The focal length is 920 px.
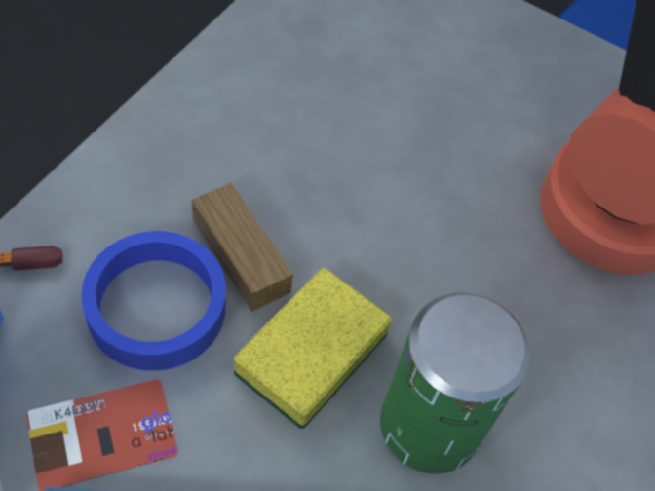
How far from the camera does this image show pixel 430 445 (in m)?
0.538

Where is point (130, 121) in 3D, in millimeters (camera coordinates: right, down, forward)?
(-154, -97, 711)

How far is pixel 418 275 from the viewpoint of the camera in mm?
659

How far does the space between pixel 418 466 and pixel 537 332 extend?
0.457 feet

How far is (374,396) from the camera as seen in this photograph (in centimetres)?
60.5

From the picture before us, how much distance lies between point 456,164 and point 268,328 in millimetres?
219

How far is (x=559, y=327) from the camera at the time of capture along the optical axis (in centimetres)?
64.6

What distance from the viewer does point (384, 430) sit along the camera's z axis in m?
0.578

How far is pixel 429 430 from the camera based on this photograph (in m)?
0.523

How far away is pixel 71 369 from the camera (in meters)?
0.595

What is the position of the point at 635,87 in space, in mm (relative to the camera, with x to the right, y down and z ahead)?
(193, -99, 578)

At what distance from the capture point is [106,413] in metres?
0.580

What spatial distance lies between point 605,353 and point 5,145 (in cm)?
145.5

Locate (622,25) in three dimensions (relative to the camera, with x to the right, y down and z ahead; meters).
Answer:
(0.472, -0.352, 1.475)

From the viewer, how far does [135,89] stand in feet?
6.276
